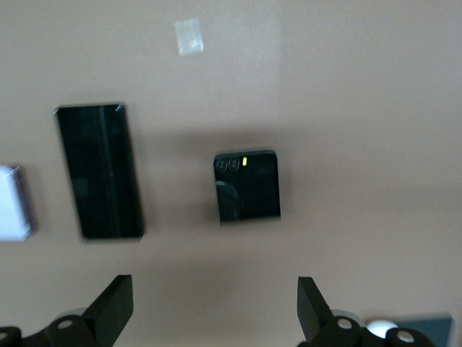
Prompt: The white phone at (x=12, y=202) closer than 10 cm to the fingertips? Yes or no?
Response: no

